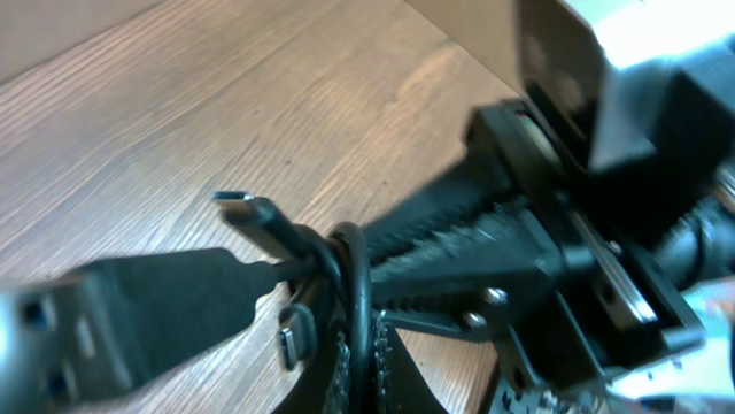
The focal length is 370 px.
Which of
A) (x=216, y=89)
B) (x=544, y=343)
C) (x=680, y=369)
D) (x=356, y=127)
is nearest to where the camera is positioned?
(x=544, y=343)

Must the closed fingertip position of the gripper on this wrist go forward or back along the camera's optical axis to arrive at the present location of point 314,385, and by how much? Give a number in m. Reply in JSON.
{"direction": "back", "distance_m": 0.033}

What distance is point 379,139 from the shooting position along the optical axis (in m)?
0.64

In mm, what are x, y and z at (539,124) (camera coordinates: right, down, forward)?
(63, -31, 138)

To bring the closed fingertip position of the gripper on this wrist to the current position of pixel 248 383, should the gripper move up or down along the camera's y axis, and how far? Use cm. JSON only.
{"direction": "down", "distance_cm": 16.8}

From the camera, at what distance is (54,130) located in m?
0.45

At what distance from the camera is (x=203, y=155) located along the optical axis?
511 millimetres

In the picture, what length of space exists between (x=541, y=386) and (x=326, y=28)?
2.314 feet

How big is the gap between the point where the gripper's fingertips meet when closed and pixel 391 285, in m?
0.02

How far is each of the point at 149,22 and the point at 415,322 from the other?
0.64 meters

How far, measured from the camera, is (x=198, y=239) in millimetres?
466

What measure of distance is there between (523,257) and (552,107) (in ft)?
0.14

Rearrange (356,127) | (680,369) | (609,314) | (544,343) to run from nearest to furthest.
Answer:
(609,314), (544,343), (680,369), (356,127)

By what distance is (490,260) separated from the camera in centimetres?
11.0

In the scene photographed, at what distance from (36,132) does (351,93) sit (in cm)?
44.1

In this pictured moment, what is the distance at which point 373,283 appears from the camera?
11.6cm

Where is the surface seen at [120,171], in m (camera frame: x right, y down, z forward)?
(-0.310, -0.044, 0.462)

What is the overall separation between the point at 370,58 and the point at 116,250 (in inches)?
20.75

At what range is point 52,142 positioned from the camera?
44.7 centimetres

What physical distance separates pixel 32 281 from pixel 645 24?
527mm

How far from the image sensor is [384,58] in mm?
725

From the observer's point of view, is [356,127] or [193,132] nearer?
[193,132]

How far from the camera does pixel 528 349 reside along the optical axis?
0.14 metres

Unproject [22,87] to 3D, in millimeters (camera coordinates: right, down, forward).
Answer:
(-428, -148, 458)

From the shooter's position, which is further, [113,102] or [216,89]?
[216,89]

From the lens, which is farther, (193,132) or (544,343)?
(193,132)

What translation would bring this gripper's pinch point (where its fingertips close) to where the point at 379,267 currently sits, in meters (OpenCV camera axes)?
(0.004, -0.015, 0.024)
